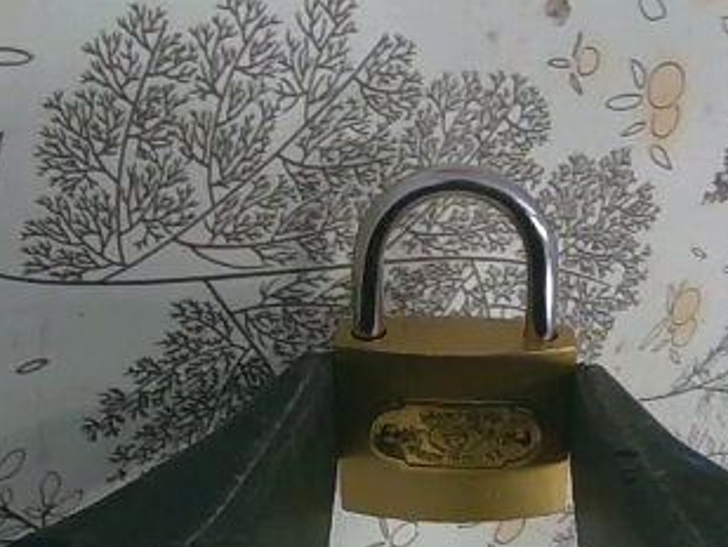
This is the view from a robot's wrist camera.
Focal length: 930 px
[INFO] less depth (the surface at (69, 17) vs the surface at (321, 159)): the surface at (69, 17)
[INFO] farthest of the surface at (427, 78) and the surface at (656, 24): the surface at (656, 24)
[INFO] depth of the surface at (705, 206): 20.4 cm
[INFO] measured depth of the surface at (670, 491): 8.6 cm
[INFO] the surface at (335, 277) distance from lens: 15.3 cm
